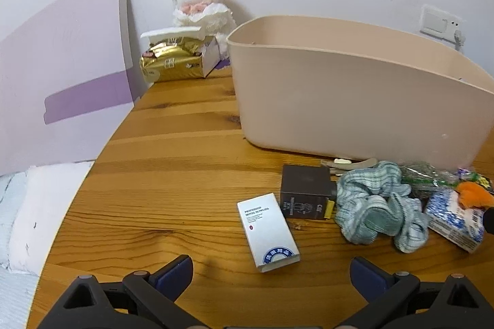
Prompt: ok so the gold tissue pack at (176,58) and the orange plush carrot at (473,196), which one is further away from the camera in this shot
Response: the gold tissue pack

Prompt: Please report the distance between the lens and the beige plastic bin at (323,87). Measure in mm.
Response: 190 mm

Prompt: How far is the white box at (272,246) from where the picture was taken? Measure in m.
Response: 0.180 m

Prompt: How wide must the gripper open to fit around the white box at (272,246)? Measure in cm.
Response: 3.2 cm

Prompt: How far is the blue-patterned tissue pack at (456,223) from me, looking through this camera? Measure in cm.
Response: 17.9 cm

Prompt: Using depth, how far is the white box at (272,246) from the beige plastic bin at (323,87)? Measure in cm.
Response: 13.2 cm

